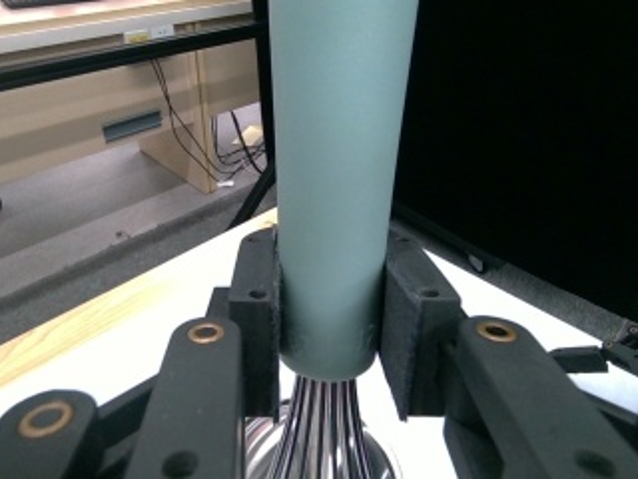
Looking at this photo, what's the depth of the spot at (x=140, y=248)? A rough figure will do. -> It's 143 cm away.
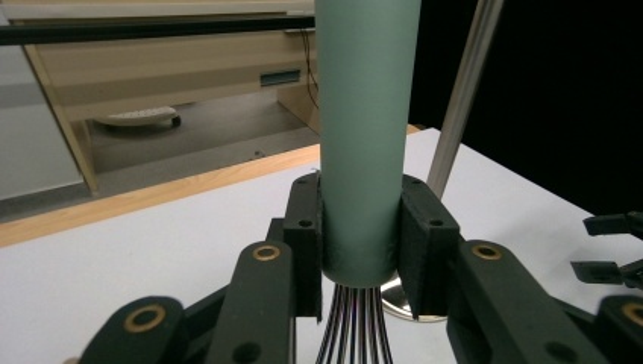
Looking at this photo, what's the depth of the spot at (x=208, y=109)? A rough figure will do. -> It's 201 cm away.
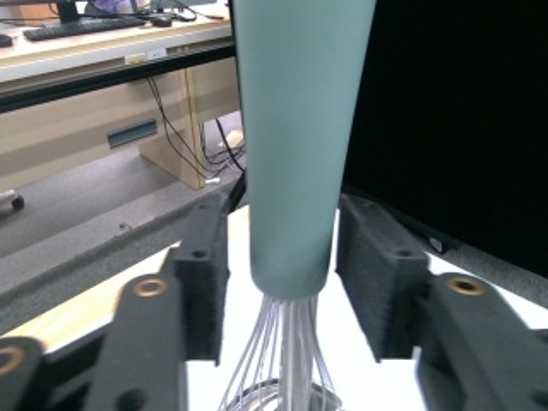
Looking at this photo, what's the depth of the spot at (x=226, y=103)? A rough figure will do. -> It's 160 cm away.
